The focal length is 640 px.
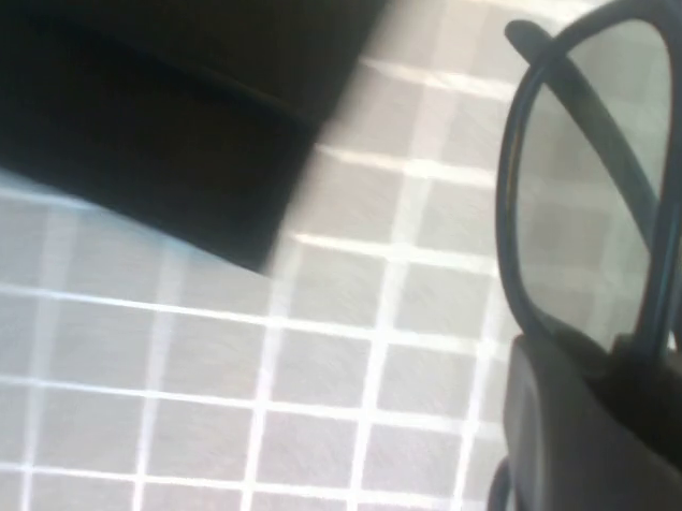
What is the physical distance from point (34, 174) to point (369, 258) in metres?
0.142

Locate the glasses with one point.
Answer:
[510, 256]

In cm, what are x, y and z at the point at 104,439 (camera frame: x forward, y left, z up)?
(28.1, 10.3, -8.0)

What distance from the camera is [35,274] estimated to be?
27.1cm

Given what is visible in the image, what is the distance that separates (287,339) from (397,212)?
0.075 meters

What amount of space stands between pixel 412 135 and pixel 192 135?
0.309 ft

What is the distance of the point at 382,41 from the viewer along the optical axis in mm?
275

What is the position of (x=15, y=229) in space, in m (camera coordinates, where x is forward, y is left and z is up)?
(0.269, 0.135, 0.011)

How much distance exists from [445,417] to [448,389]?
1.3cm

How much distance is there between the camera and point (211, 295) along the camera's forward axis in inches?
10.99

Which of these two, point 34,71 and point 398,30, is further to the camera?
point 398,30

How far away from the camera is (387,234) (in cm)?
28.4

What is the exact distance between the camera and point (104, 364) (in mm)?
278

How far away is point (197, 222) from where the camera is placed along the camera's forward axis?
0.253 m

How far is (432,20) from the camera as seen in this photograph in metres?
0.276

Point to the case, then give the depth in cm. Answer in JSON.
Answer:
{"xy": [160, 116], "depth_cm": 24.5}

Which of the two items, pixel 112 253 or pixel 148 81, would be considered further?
pixel 112 253

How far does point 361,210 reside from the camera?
0.282 metres
